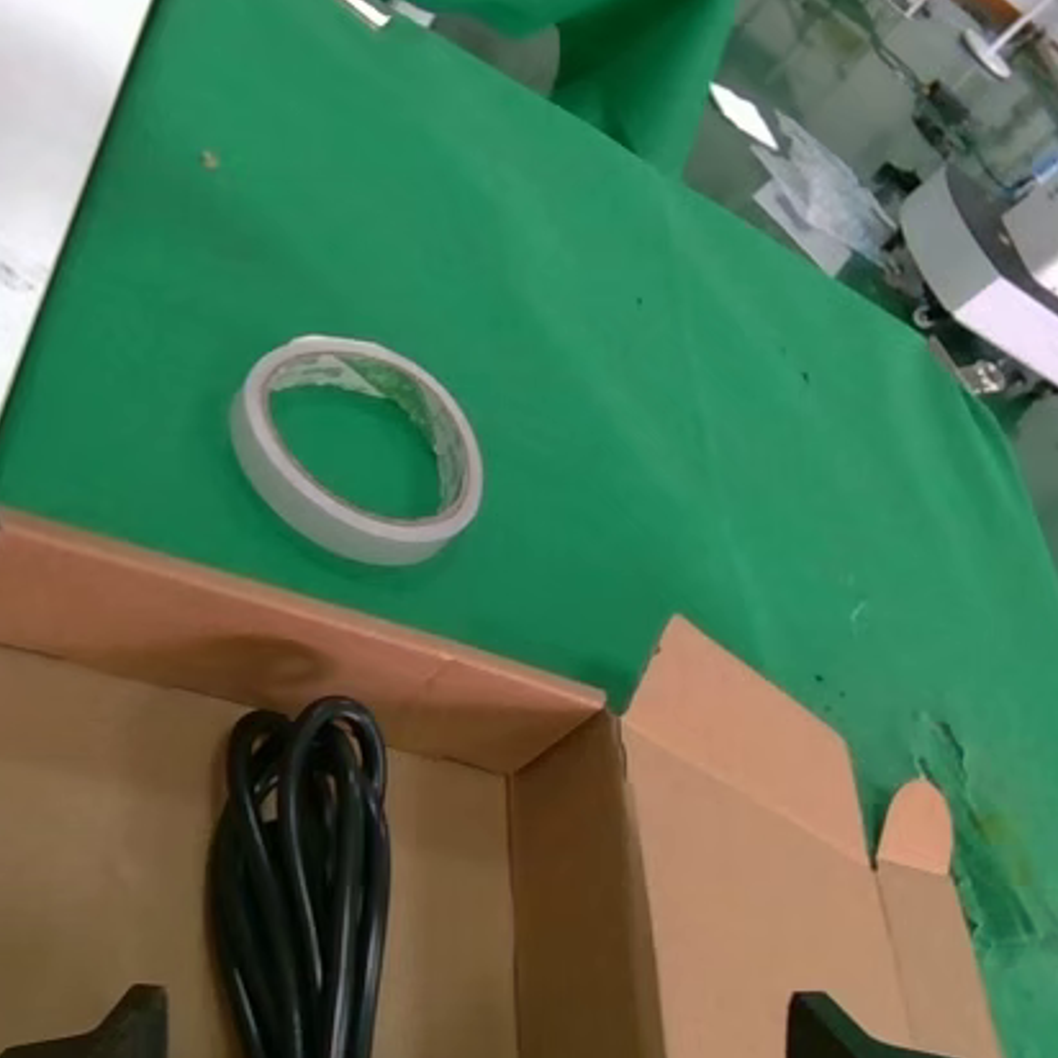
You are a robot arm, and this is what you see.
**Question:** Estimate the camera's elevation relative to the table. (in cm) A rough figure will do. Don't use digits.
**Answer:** Twenty-five centimetres.

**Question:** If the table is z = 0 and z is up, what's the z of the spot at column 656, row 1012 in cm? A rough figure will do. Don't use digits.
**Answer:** Five centimetres.

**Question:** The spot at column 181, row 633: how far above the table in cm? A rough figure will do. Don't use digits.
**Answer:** Three centimetres.

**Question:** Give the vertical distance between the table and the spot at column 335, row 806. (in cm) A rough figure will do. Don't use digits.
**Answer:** Three centimetres.

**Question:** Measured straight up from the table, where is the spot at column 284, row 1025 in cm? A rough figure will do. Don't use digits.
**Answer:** Two centimetres.

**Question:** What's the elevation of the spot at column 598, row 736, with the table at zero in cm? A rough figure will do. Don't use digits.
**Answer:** Four centimetres.

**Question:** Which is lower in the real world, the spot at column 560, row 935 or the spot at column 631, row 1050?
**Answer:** The spot at column 560, row 935.

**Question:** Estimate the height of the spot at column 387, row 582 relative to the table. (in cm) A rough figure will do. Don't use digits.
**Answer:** Zero centimetres.

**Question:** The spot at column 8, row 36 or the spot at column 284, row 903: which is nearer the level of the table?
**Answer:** The spot at column 8, row 36.

